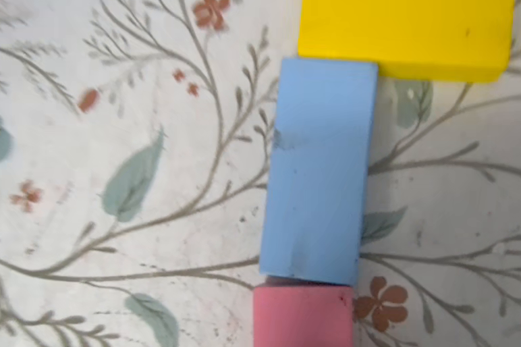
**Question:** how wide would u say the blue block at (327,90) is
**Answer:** 0.028 meters

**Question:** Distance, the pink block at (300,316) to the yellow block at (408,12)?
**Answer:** 0.087 meters

